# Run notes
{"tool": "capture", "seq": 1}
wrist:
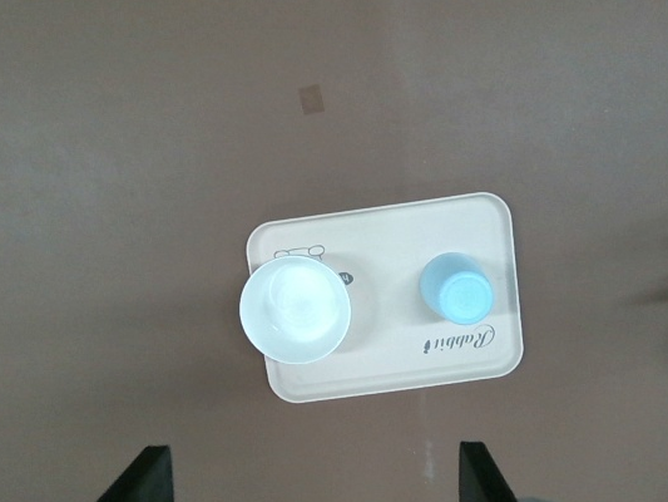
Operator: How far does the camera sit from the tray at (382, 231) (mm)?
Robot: Seen from the camera, the tray at (382, 231) lies at a depth of 563 mm.
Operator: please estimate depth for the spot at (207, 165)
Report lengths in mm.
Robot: From where the picture was taken, the spot at (207, 165) is about 564 mm away.
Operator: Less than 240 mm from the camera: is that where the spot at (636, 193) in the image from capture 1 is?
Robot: Nope.
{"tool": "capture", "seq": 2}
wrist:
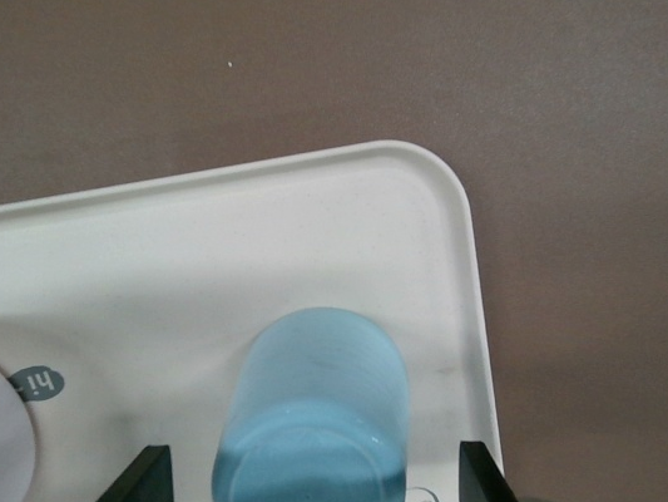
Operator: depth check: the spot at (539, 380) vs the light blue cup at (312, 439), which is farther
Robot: Of the pair the spot at (539, 380) and the light blue cup at (312, 439), the one farther out is the spot at (539, 380).
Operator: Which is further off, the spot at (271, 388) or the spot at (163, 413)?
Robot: Of the spot at (271, 388) and the spot at (163, 413), the camera is farther from the spot at (163, 413).
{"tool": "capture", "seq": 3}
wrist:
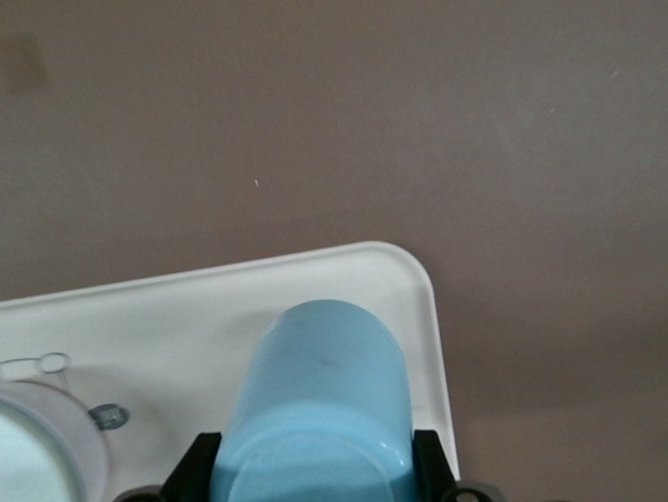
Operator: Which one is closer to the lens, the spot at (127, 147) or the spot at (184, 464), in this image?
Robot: Depth-wise, of the spot at (127, 147) and the spot at (184, 464), the nearer is the spot at (184, 464).
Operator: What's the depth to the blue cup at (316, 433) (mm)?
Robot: Along the camera's viewing axis, the blue cup at (316, 433) is 122 mm out.
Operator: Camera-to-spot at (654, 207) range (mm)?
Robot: The distance from the camera to the spot at (654, 207) is 275 mm.
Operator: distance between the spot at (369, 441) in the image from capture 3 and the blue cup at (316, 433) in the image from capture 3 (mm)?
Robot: A straight line from the spot at (369, 441) in the image from capture 3 to the blue cup at (316, 433) in the image from capture 3 would be 14 mm long.
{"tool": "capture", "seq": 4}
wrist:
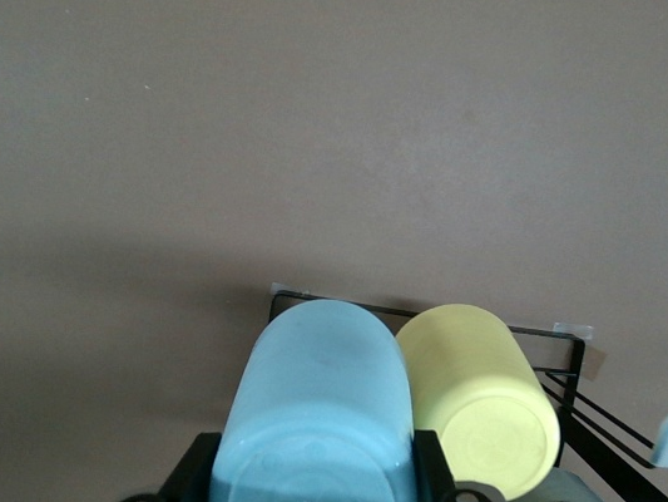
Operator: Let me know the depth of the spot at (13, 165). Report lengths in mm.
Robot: The spot at (13, 165) lies at roughly 334 mm from the camera.
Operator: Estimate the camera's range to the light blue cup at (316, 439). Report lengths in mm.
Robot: The estimated depth of the light blue cup at (316, 439) from the camera is 121 mm.
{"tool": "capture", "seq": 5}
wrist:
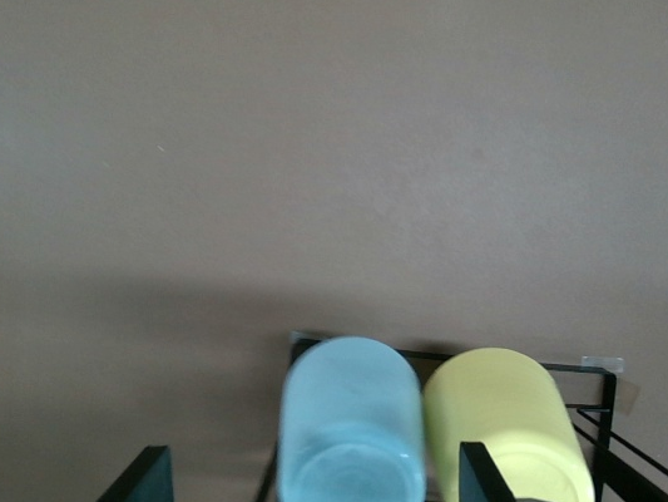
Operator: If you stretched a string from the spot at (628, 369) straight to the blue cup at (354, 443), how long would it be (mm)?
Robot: From the spot at (628, 369) to the blue cup at (354, 443) it is 263 mm.
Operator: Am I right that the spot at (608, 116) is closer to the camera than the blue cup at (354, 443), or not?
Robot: Nope.
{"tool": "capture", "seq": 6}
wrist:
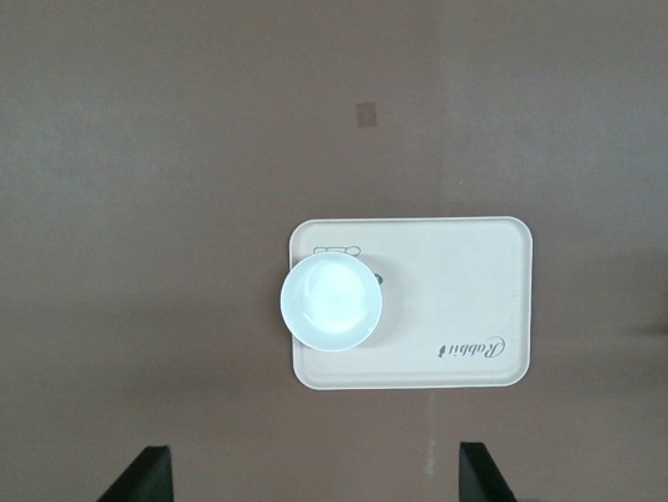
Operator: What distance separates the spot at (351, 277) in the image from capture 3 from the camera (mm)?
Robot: Judging by eye, the spot at (351, 277) in the image from capture 3 is 279 mm from the camera.
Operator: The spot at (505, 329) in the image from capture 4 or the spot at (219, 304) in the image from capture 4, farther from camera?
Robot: Between the spot at (505, 329) in the image from capture 4 and the spot at (219, 304) in the image from capture 4, the greater distance from the camera belongs to the spot at (219, 304) in the image from capture 4.
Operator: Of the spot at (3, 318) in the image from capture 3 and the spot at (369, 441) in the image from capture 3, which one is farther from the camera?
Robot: When the spot at (369, 441) in the image from capture 3 and the spot at (3, 318) in the image from capture 3 are compared by camera distance, the farther is the spot at (3, 318) in the image from capture 3.
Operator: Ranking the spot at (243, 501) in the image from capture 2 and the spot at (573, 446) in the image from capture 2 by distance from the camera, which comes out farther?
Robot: Of the spot at (243, 501) in the image from capture 2 and the spot at (573, 446) in the image from capture 2, the one with the larger depth is the spot at (573, 446) in the image from capture 2.
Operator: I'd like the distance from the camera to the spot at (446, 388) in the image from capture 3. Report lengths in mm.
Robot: The spot at (446, 388) in the image from capture 3 lies at roughly 284 mm from the camera.
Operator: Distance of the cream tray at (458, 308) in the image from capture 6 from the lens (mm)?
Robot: Looking through the camera, the cream tray at (458, 308) in the image from capture 6 is about 619 mm away.
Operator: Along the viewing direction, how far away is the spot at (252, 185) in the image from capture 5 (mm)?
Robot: The spot at (252, 185) in the image from capture 5 is at a depth of 342 mm.
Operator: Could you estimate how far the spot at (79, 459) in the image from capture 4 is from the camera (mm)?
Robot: The camera sees the spot at (79, 459) in the image from capture 4 at a depth of 354 mm.
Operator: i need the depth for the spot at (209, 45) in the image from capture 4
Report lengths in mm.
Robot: The range from the camera to the spot at (209, 45) in the image from capture 4 is 330 mm.
